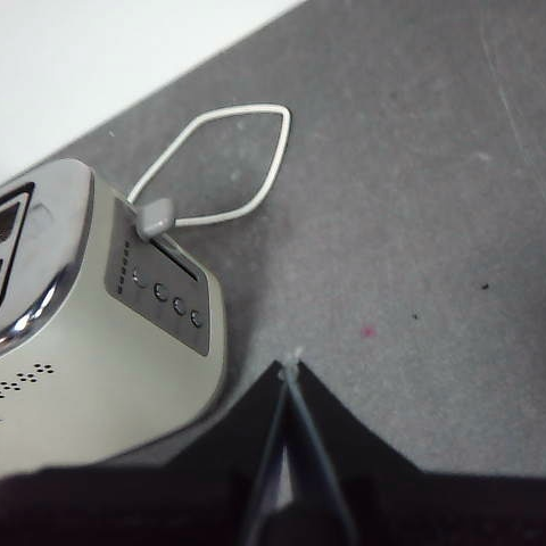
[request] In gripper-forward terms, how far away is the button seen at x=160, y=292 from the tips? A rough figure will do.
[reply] 209 millimeters.
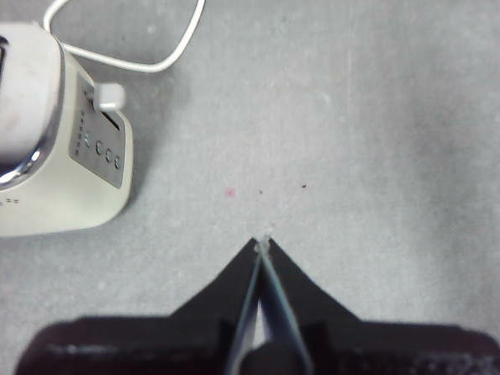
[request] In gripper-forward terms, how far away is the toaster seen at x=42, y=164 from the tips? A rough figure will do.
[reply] 156 millimeters.
